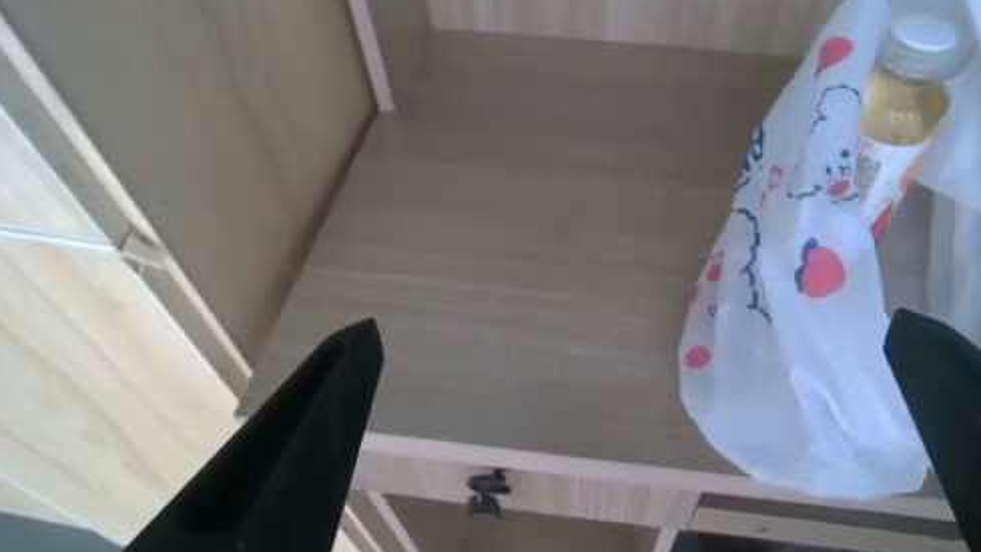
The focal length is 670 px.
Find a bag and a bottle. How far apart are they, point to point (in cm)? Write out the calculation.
Bag: at (791, 394), depth ≈ 37.0 cm
Bottle: at (919, 55), depth ≈ 38.6 cm
Gap across the image ≈ 21.4 cm
Depth gap = 38.6 - 37.0 = 1.6 cm
Distance = √(gap across the image² + depth gap²) = √(21.4² + 1.6²) = 21.5 cm
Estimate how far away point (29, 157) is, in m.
0.33
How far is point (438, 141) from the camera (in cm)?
61.0
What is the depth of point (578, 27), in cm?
69.1
